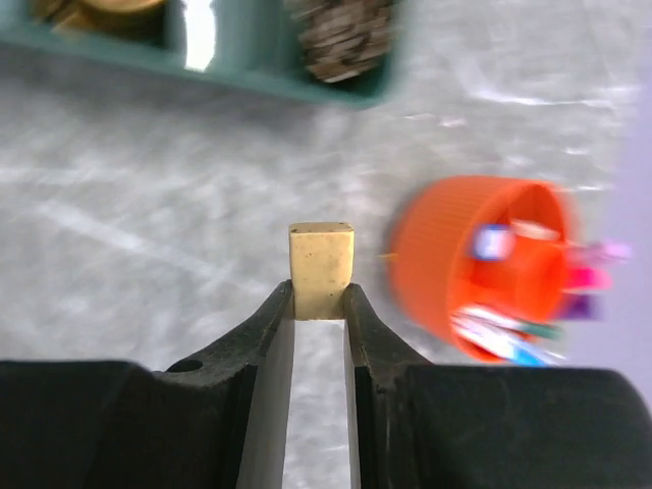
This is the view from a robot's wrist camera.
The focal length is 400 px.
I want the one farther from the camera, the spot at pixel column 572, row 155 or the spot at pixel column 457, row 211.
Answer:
spot at pixel column 572, row 155
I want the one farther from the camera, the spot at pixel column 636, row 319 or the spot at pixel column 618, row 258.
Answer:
spot at pixel column 636, row 319
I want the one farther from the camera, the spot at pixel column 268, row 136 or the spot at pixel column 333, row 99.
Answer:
spot at pixel column 268, row 136
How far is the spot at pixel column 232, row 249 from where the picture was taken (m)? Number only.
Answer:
0.30
